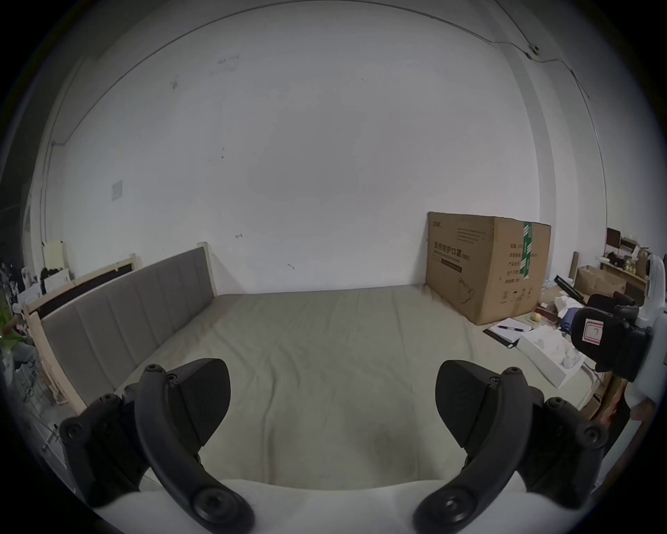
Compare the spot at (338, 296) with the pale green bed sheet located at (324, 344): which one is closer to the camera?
Comparing how far the spot at (338, 296) and the pale green bed sheet located at (324, 344) are from the camera, the nearer is the pale green bed sheet located at (324, 344).
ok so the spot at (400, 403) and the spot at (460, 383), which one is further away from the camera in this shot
In this photo, of the spot at (400, 403) and the spot at (460, 383), the more distant one is the spot at (400, 403).
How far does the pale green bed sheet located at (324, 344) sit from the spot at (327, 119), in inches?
The real-world distance between the spot at (327, 119) and the pale green bed sheet located at (324, 344) is approximately 49.4 in.
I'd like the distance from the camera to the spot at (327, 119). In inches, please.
Looking through the camera, the spot at (327, 119) is about 39.8 in away.
